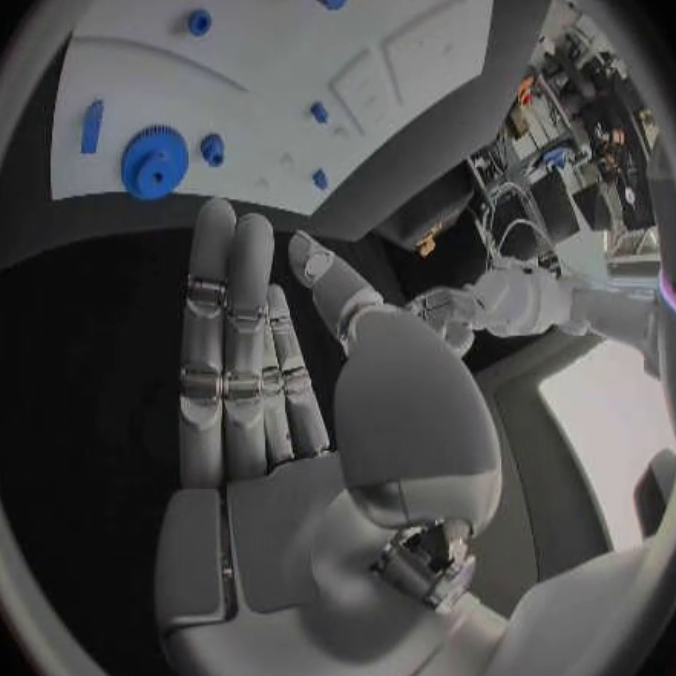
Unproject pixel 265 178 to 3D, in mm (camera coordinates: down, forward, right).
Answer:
(-166, 228, -92)

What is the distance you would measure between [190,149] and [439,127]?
434 mm

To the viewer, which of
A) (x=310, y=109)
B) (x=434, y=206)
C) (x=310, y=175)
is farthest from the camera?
(x=434, y=206)

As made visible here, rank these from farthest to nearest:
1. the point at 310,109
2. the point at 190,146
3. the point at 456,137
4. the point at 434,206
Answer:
the point at 434,206
the point at 456,137
the point at 310,109
the point at 190,146

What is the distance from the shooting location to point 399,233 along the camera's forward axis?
1.34m

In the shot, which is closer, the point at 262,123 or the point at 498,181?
the point at 262,123

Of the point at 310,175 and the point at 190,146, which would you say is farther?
the point at 310,175

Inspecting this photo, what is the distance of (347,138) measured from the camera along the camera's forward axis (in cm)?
24.0

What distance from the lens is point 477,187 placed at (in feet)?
2.90

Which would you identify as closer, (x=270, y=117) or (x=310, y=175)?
(x=270, y=117)

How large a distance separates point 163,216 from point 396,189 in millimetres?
537

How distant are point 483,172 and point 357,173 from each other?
1.77 metres

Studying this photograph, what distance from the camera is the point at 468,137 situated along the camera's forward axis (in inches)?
14.70

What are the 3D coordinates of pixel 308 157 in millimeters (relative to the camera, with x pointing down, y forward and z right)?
(-197, 238, -38)

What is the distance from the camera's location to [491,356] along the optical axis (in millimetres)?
2103

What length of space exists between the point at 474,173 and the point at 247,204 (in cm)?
116.9

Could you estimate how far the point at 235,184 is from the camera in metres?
0.20

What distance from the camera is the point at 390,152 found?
33.0 cm

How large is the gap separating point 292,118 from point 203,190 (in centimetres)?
11.7

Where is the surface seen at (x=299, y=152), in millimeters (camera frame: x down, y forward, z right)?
(-191, 222, -48)

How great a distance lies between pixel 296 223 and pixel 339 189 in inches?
4.01

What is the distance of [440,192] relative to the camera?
111.8 centimetres

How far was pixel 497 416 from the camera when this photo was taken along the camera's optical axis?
5.762 feet
